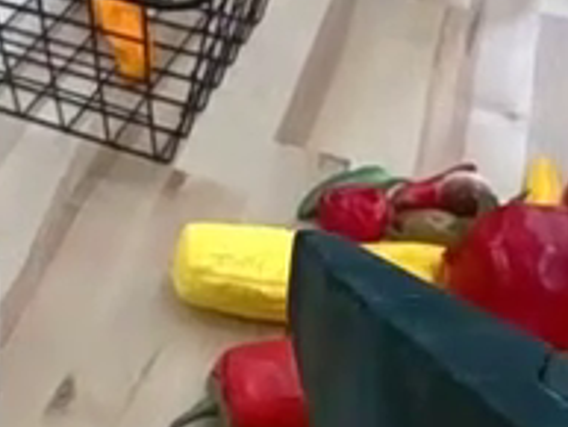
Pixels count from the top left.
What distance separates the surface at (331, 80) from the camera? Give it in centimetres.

59.4 cm

